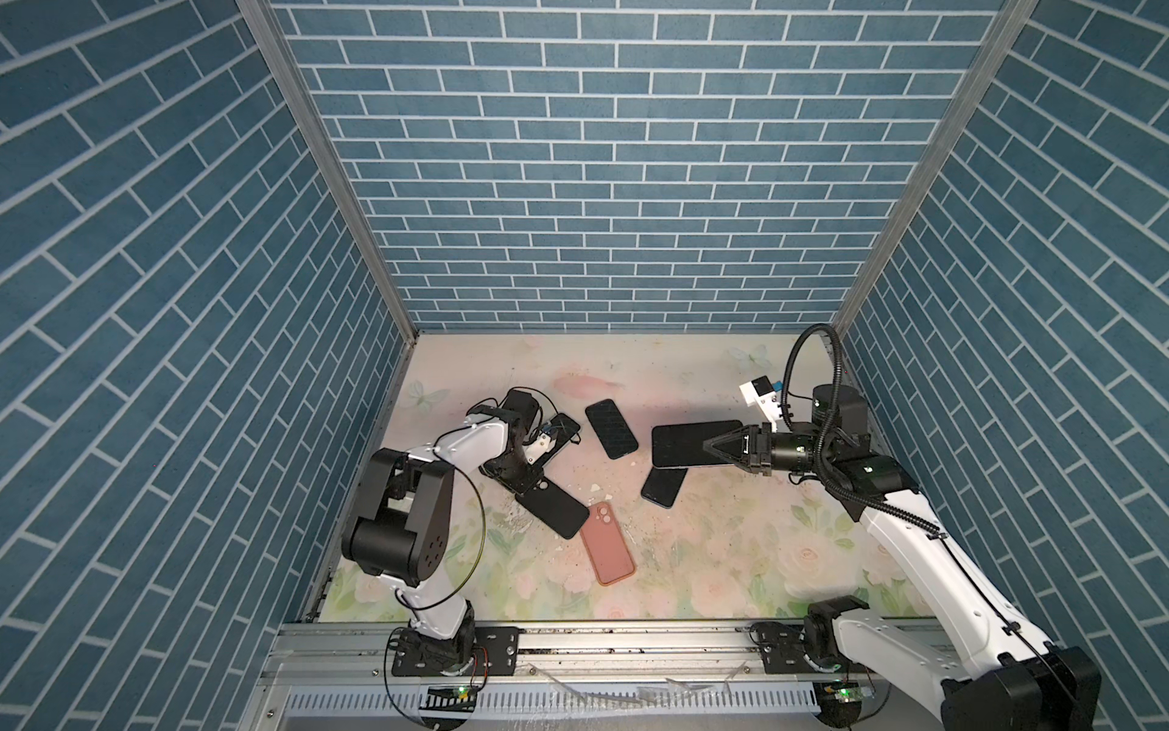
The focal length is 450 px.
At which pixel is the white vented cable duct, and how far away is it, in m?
(769, 699), 0.714 m
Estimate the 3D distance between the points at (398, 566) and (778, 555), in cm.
68.8
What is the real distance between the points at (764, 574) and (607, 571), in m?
0.293
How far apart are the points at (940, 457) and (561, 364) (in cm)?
85.1
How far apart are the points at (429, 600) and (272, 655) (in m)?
0.434
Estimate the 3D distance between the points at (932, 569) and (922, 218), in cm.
79.6
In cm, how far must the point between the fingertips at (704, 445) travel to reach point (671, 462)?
5.9
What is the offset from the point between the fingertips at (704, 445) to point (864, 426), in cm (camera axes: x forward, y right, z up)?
-12.0, 18.3, 4.5
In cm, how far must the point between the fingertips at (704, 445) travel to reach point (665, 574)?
29.5
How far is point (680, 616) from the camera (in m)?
0.796
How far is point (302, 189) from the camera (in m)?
0.839
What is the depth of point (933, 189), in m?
0.922
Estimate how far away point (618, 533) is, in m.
0.884
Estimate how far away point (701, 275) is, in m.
1.128
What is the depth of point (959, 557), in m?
0.467
